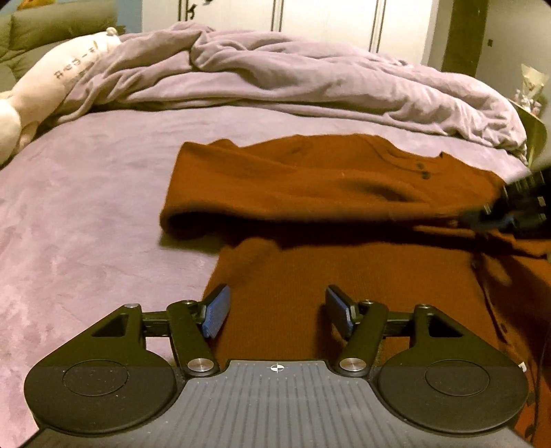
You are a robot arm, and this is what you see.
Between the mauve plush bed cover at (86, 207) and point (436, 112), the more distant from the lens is point (436, 112).
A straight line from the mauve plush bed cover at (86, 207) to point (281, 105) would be 43.0 cm long.
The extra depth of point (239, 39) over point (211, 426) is 62.3 cm.
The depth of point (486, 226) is 18.1 cm.
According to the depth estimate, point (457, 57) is 238.8 cm from the camera.
